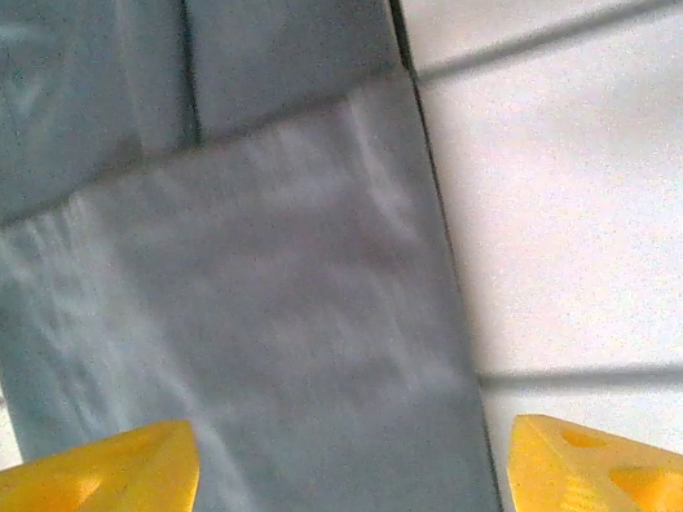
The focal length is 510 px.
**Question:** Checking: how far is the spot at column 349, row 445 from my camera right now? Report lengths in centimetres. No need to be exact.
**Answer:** about 19 cm

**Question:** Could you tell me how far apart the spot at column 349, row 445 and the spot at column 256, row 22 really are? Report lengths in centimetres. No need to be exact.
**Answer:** about 16 cm

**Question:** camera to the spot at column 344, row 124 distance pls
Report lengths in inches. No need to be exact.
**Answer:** about 7 in

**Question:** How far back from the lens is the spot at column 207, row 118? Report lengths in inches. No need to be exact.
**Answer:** about 8 in

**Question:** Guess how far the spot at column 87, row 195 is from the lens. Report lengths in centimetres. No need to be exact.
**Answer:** about 22 cm

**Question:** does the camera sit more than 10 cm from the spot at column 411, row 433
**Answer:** yes

